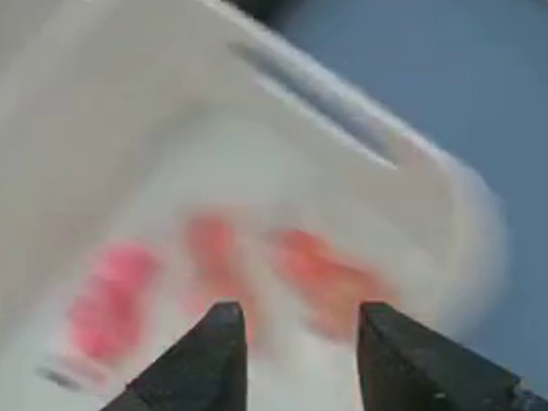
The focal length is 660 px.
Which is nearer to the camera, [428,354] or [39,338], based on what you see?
[428,354]

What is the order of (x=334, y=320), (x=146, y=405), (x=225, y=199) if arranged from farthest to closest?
(x=225, y=199), (x=334, y=320), (x=146, y=405)

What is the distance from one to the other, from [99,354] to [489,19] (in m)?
0.189

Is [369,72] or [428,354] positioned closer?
[428,354]

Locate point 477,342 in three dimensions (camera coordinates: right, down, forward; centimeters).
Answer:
(6.5, 4.4, 21.6)

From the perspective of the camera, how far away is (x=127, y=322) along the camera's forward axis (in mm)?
244

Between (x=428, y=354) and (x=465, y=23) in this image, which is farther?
(x=465, y=23)

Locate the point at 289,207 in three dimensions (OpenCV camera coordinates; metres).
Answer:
(0.005, 0.001, 0.242)

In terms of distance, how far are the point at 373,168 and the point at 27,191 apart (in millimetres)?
111

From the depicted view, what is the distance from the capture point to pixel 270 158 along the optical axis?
24.9cm

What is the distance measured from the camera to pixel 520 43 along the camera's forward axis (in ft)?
0.792

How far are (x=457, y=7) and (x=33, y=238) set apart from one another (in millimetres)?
176

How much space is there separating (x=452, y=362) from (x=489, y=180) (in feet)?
0.526

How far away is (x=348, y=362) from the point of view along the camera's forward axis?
222 mm

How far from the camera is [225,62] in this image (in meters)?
0.216

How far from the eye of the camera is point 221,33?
0.640 feet

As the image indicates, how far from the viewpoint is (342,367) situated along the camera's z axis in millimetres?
222

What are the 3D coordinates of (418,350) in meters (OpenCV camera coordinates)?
(0.018, 0.019, 0.085)

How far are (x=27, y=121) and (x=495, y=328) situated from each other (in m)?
0.160

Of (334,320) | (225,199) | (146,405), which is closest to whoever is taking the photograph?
(146,405)

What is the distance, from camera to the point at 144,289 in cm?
24.6

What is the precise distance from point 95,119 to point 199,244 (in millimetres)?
61

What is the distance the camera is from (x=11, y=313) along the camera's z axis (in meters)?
0.246
